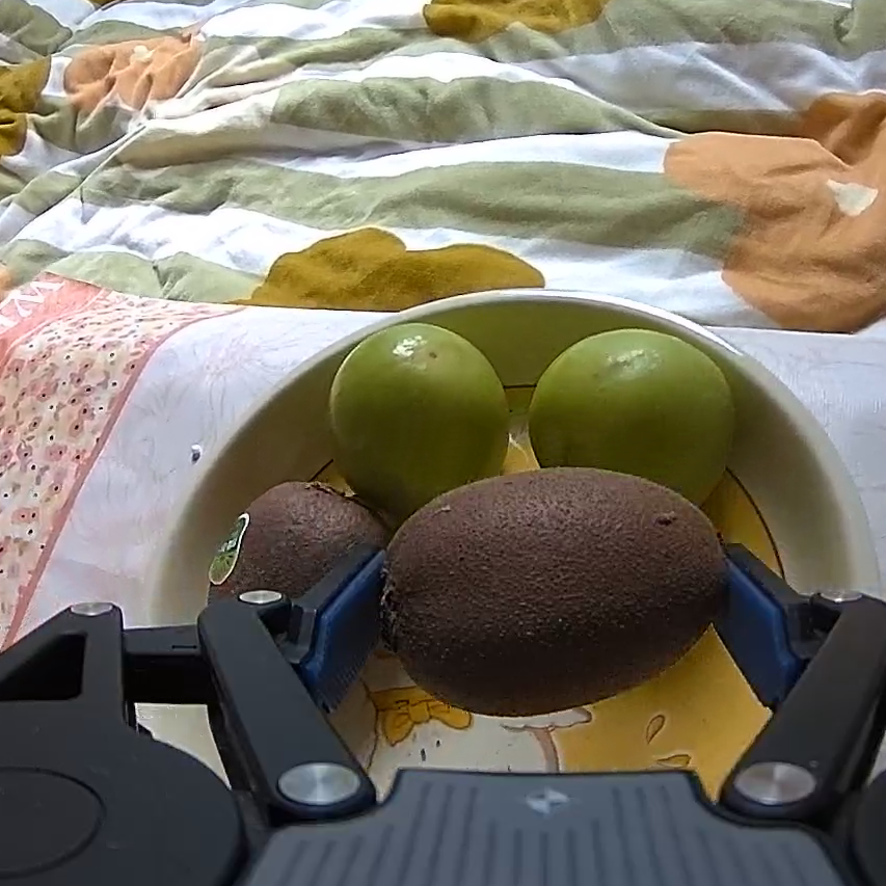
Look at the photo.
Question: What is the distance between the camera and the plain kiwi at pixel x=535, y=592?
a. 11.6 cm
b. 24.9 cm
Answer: a

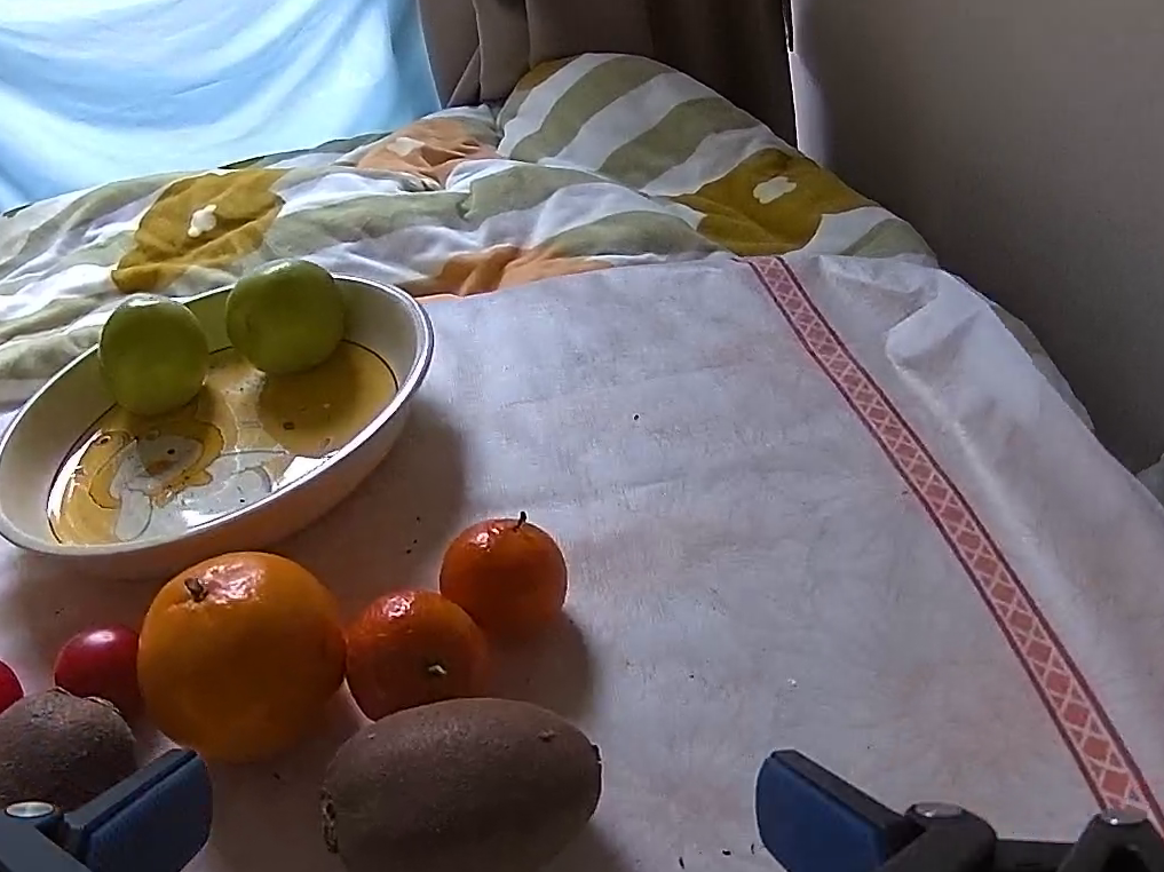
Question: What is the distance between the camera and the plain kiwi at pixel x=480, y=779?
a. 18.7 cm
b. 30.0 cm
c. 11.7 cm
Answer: a

